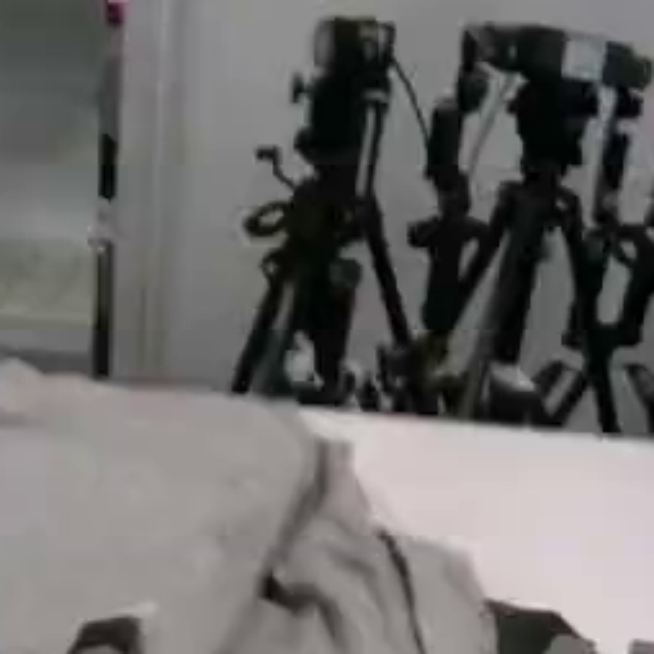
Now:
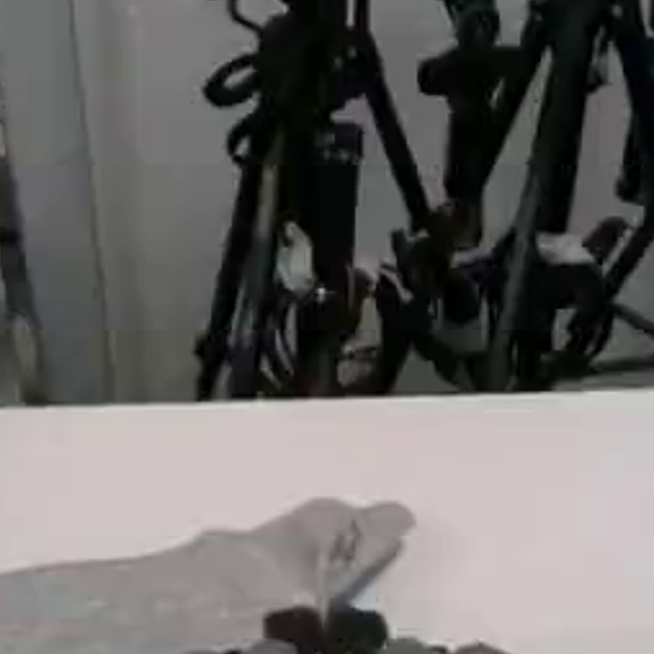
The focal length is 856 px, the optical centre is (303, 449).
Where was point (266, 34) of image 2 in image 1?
[298, 189]
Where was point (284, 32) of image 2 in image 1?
[311, 189]
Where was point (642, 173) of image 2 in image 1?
[579, 331]
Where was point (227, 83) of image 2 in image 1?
[263, 220]
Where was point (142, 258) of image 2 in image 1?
[173, 349]
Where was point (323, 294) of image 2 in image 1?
[319, 383]
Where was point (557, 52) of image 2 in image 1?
[514, 230]
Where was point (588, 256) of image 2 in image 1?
[534, 386]
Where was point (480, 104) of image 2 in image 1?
[455, 259]
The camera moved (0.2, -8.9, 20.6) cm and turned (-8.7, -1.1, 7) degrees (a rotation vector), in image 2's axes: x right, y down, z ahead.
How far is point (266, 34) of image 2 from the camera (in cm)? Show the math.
Match in image 1: (298, 189)
Lens distortion: small
Without the rotation = (298, 189) rotated by (8.7, 1.1, -7) degrees = (273, 41)
Disparity in x = 273 − 266 = 7 px, too small to triangulate
Depth ≈ 76.7 cm
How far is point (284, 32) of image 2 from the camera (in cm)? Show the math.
Match in image 1: (311, 189)
Lens distortion: small
Without the rotation = (311, 189) rotated by (8.7, 1.1, -7) degrees = (286, 39)
Disparity in y = 39 − 32 = 7 px, too small to triangulate
Depth ≈ 75.1 cm
